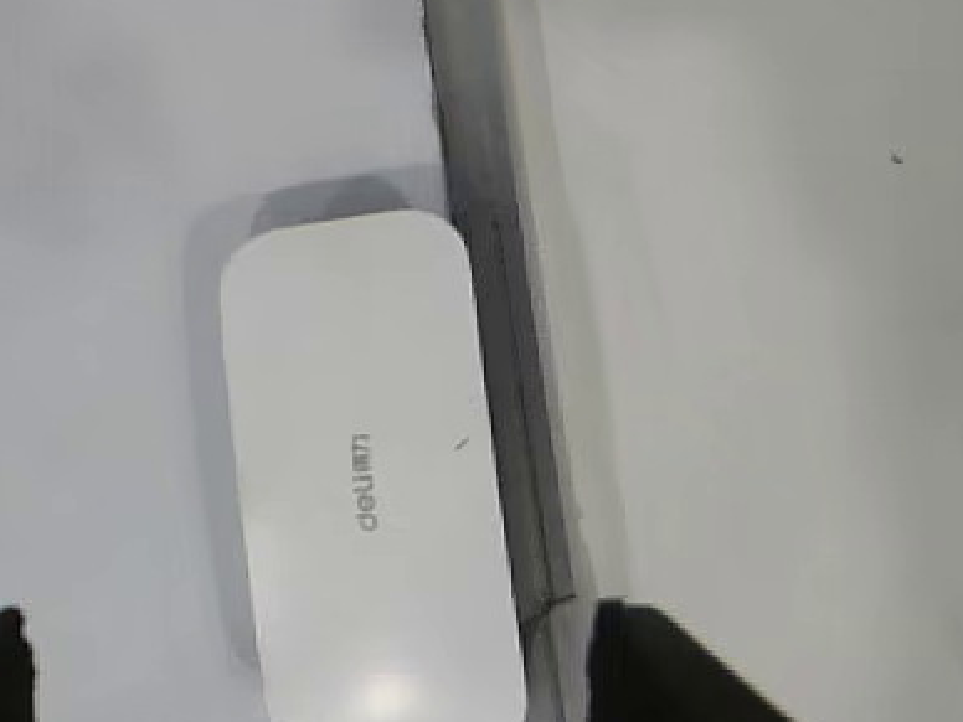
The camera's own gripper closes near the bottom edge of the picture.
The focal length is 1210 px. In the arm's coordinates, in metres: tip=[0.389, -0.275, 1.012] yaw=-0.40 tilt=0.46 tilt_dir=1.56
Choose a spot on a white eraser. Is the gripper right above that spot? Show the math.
White eraser: at (371, 487)
Spot straight below the gripper: (420, 542)
Gap right in the picture ≈ -0.012 m
Gap up in the picture ≈ 0.012 m
Picture right, in the arm's axes = (cos(yaw), sin(yaw)) = (cos(-0.40), sin(-0.40)) = (0.921, -0.389)
Picture up, in the arm's axes = (-sin(yaw), cos(yaw)) = (0.389, 0.921)
Move = gap right × picture right + gap up × picture up = -0.012 × (0.921, -0.389) + 0.012 × (0.389, 0.921) = (-0.006, 0.016) m
Target = tip + move = (0.389, -0.275) + (-0.006, 0.016) = (0.383, -0.259) m
Length of the move = √((-0.006)² + 0.016²) = 0.017 m
Lined up (within 0.02 m)? 0.017 < 0.02, so yes
